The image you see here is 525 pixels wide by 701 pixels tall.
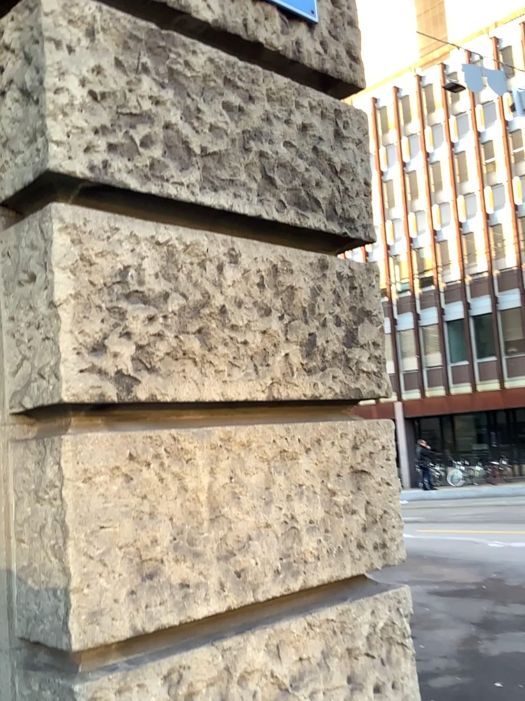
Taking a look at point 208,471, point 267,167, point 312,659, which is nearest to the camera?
point 208,471

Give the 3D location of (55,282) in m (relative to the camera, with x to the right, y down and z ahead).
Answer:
(-0.46, -0.15, 1.61)

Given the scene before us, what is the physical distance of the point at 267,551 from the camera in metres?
1.89

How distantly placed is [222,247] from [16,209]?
0.52 metres

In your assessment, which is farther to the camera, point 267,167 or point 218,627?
point 267,167

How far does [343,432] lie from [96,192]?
3.17 ft

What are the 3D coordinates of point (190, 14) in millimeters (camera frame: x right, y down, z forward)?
(-192, -892, 1982)

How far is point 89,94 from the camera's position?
5.68 feet

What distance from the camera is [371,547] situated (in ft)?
7.28

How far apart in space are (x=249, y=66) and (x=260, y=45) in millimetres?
84

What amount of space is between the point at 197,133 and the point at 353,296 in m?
0.70

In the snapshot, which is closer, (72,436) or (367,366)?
(72,436)

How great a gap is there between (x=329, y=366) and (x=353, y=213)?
1.69 feet

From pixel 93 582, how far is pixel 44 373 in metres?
0.46

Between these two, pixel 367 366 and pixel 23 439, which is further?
pixel 367 366

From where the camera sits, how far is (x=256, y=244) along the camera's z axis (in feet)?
6.67

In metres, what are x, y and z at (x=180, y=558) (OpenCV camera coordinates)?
(-0.19, 0.48, 1.70)

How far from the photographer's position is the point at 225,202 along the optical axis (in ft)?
6.44

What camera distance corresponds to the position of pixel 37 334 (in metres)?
1.62

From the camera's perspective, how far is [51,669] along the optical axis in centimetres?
157

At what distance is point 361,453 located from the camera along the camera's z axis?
2197 mm

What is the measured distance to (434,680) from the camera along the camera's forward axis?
4.94 meters

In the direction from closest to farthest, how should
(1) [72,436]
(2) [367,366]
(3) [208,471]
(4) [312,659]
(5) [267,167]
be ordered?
(1) [72,436] < (3) [208,471] < (4) [312,659] < (5) [267,167] < (2) [367,366]
